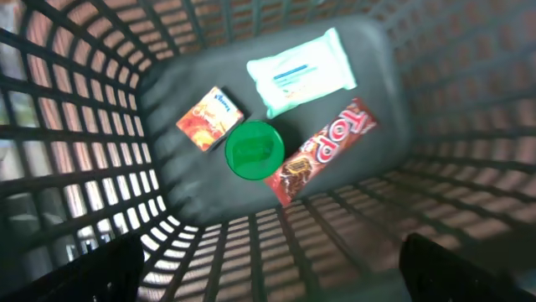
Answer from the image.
left/right + up/down from the tool axis to the grey plastic lattice basket located at [109, 59]
Measure in millimeters.
Left by 173 mm, up by 33 mm.
What's the forward offset of the grey plastic lattice basket located at [109, 59] from the fingertips along the tool axis? Measure in millimeters.
About 234 mm.
distance from fingertips to the red snack packet located at [354, 122]? Measure in millimeters.
About 311 mm.
